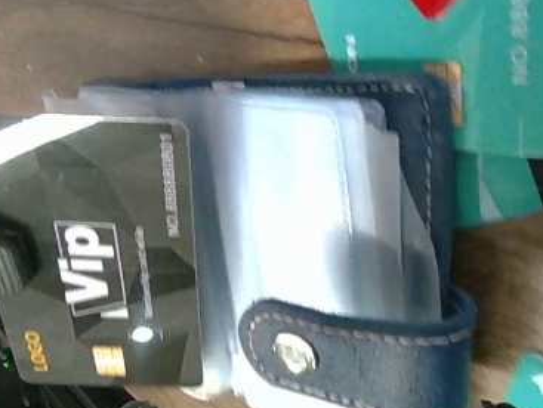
* **dist the surface at (x=278, y=197) to the surface at (x=18, y=223) (m):** 0.066
* **the surface at (x=342, y=398) → the surface at (x=395, y=74) length (m):** 0.063
* **nearest pick (the surface at (x=278, y=197), the surface at (x=432, y=123)):** surface at (x=432, y=123)
* **est. distance the surface at (x=24, y=323) to the surface at (x=272, y=201) (m):** 0.083
* **distance from camera to the surface at (x=395, y=74) (m):** 0.107
* **the surface at (x=342, y=398) observed depth (m):** 0.110
